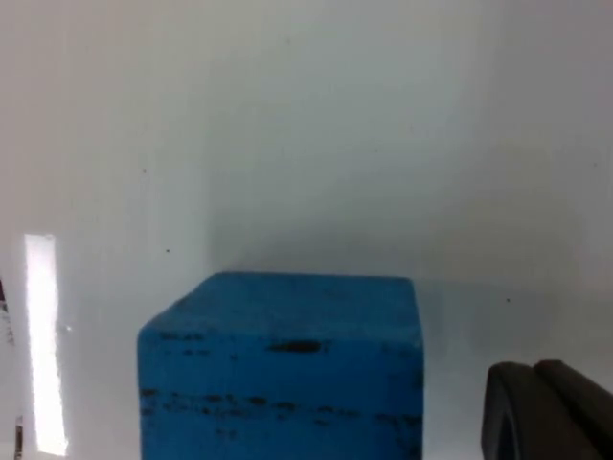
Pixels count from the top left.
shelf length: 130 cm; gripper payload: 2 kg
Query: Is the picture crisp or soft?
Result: The picture is rather soft and slightly blurry, with limited fine detail.
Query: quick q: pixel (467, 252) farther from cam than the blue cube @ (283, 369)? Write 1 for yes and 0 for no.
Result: 1
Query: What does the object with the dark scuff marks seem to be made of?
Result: It looks like painted wood, though the photo doesn't make this certain.
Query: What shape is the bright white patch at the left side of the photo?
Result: It is a long, narrow upright rectangle.
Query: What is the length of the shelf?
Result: 130 cm
